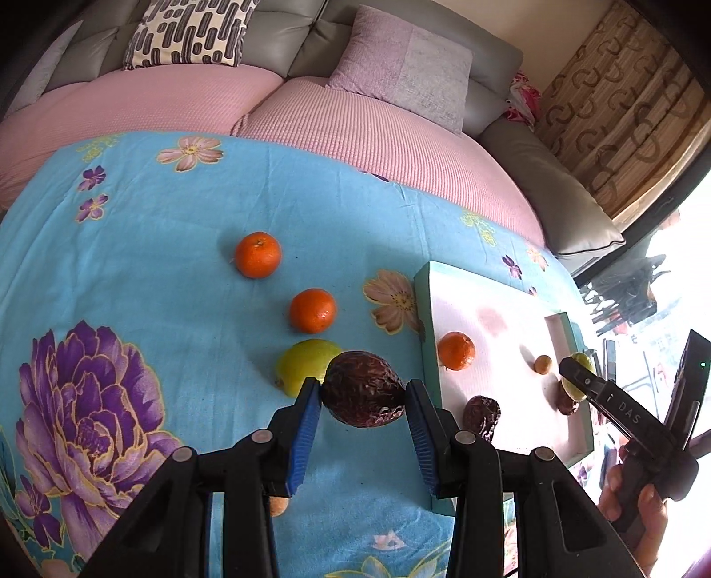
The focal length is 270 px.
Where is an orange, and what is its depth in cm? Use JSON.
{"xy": [257, 254], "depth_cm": 19.5}
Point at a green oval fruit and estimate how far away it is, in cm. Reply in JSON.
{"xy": [305, 360], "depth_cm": 16.5}
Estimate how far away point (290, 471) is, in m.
0.07
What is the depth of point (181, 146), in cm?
24.0
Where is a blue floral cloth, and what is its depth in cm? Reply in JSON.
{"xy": [137, 348], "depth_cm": 14.5}
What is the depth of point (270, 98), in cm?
44.5
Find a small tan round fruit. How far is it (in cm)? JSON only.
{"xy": [541, 366], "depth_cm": 28.1}
